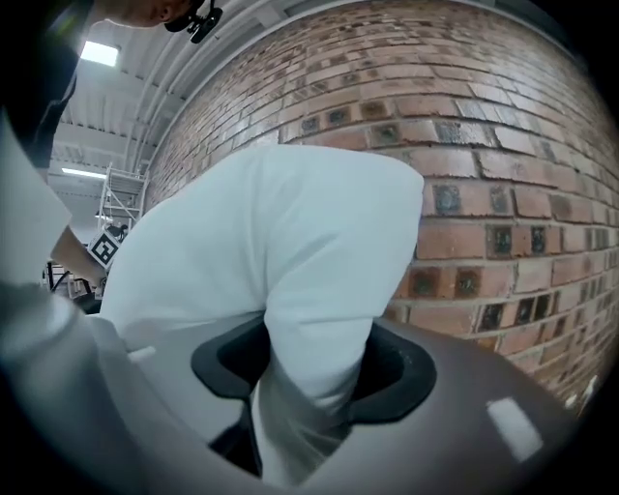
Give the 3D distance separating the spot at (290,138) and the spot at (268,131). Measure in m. Roughly 0.088m
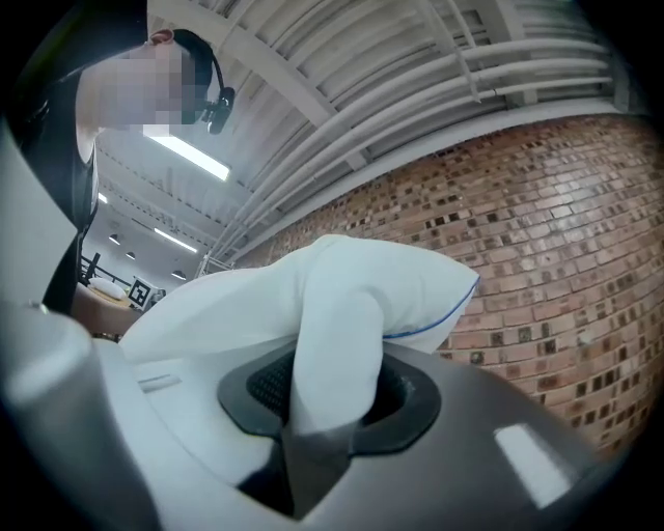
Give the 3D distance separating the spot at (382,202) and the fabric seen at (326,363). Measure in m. Roughly 1.076m
